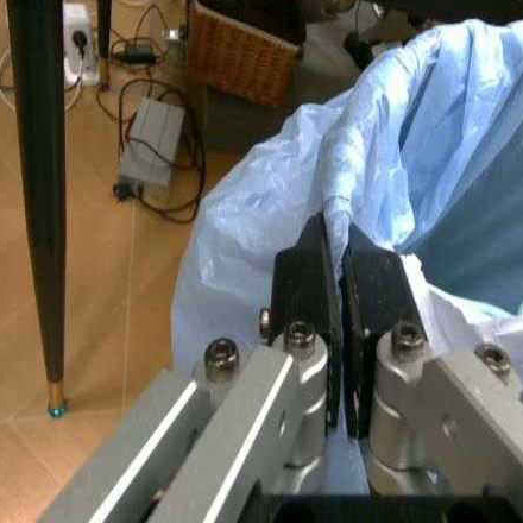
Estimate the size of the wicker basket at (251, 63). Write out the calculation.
Real size ≈ 29.3 cm
Opposite edges: (190, 35), (288, 81)
Size in pixels = √((288 − 190)² + (81 − 35)²) = 108 px
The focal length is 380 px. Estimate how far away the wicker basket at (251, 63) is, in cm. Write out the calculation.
Distance = focal length × real size / size in pixels = 380 × 29.3 / 108 = 103.1 cm
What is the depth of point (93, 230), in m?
0.971
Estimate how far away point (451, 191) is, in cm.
21.1
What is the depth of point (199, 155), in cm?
118.3
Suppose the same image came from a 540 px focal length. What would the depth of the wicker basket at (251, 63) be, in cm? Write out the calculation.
Distance = focal length × real size / size in pixels = 540 × 29.3 / 108 = 146.5 cm
